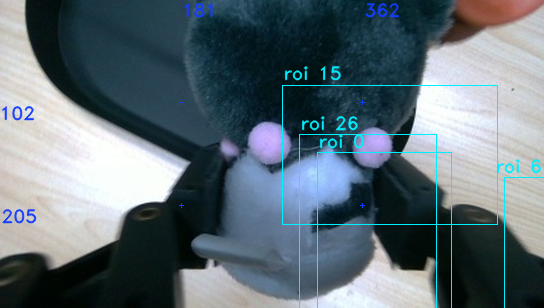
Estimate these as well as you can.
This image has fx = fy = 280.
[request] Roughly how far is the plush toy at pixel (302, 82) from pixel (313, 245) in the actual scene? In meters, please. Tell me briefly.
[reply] Looks like 0.041 metres.
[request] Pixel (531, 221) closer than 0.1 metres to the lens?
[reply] No
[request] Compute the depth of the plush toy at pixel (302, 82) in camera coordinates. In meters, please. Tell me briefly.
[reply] Estimated at 0.069 metres.
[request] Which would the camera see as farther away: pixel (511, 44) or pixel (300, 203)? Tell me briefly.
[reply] It would be pixel (511, 44).
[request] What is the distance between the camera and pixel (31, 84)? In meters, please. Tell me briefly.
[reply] It's 0.236 metres away.
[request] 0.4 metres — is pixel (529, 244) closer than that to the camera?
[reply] Yes
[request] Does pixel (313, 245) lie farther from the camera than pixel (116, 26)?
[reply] No
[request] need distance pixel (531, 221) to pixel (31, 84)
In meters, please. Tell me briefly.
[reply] About 0.431 metres apart.
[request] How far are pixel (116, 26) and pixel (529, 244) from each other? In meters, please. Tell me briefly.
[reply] Somewhere around 0.381 metres.
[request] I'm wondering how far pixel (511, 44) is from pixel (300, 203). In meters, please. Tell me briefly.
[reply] About 0.257 metres.
